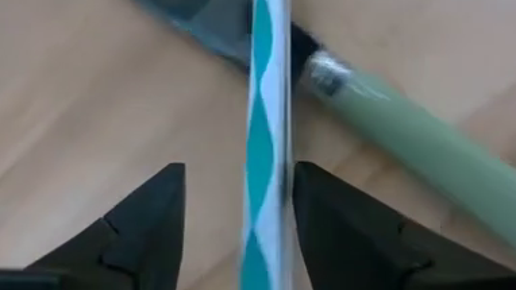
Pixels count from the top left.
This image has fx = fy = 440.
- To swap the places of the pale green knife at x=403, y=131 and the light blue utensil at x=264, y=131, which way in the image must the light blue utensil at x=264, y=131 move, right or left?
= right
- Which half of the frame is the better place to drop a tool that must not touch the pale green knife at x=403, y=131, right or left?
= left
